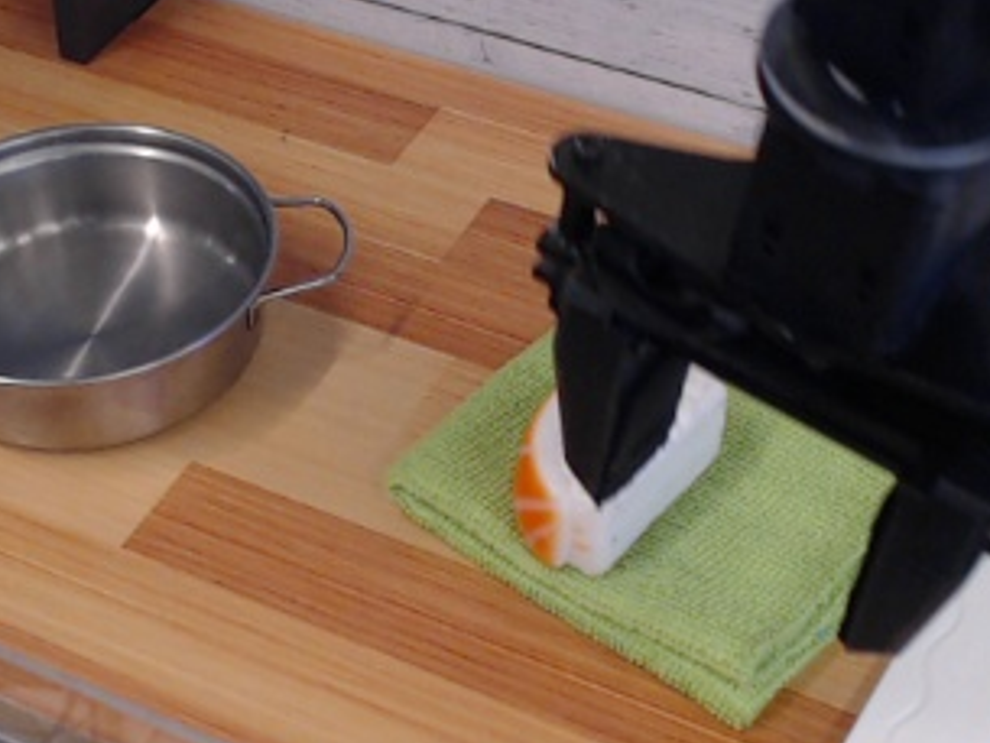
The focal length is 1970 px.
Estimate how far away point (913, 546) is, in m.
0.316
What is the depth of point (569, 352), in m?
0.340
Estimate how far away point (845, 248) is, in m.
0.291
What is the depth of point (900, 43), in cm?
26.2
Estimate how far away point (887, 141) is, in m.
0.265
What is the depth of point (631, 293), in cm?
32.9
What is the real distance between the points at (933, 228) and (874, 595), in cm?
7.3
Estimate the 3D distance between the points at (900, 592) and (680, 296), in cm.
6.1
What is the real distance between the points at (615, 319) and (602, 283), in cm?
0.6
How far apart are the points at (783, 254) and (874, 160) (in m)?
0.034
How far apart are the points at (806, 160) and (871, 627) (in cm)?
9.2
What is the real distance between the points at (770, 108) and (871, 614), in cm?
9.6
